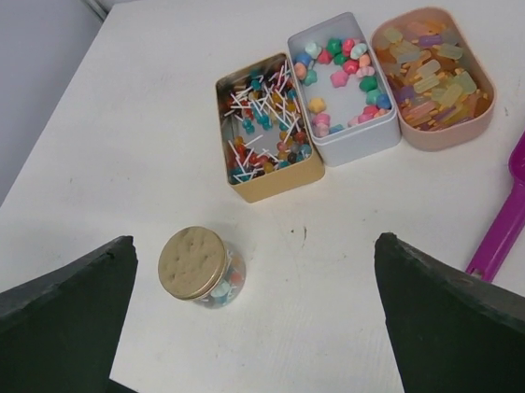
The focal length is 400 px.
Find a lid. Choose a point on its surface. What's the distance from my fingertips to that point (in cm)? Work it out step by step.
Where the fingertips would meet: pixel (252, 240), depth ≈ 14.9 cm
Lid: pixel (191, 260), depth ≈ 44.6 cm
Forward = object depth − fingertip depth = 44.6 − 14.9 = 29.7 cm
Right of the fingertips ≈ -7.0 cm
Down from the fingertips ≈ 5.8 cm
Total distance = √(forward² + right² + down²) = √(29.7² + (-7.0)² + 5.8²) = 31.1 cm
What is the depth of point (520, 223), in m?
0.364
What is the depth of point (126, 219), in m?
0.606
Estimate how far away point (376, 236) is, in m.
0.445
